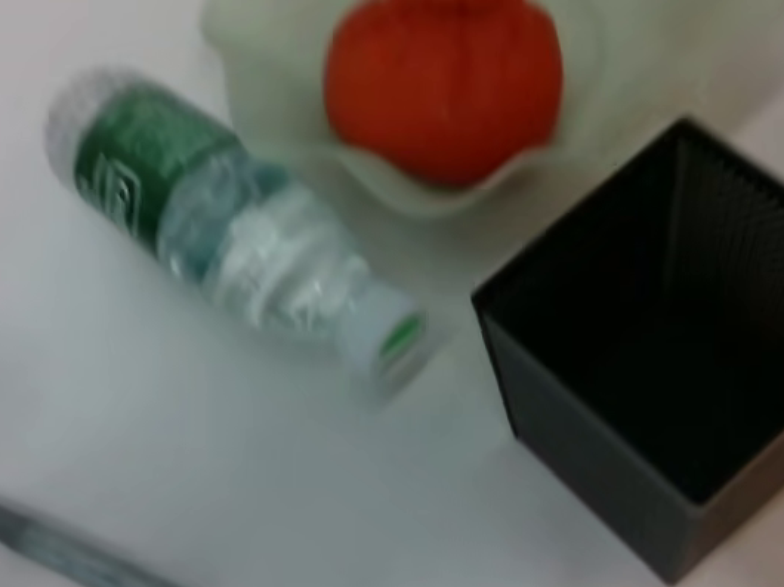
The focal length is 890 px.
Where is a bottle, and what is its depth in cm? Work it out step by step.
Pixel: (235, 228)
Edge pixels: (192, 282), (275, 166)
Size in the image = sqrt((275 - 192)**2 + (282 - 166)**2) = 143 px
Actual size ~ 5.3 cm
Depth = focal length * actual size / size in the image = 890 * 5.3 / 143 = 33.0 cm
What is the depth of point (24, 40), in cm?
46.8
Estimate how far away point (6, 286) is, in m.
0.400
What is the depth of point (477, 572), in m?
0.295
